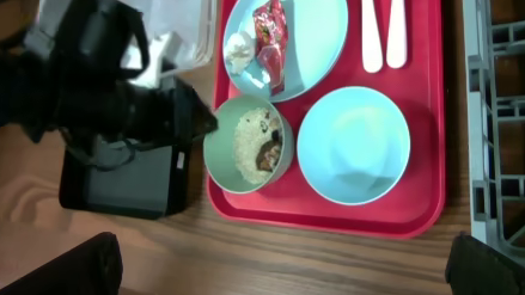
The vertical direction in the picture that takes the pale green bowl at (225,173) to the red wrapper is up.
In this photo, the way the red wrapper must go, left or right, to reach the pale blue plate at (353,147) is right.
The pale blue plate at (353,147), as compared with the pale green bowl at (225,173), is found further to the right in the image.
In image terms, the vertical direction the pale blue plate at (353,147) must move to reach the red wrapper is up.
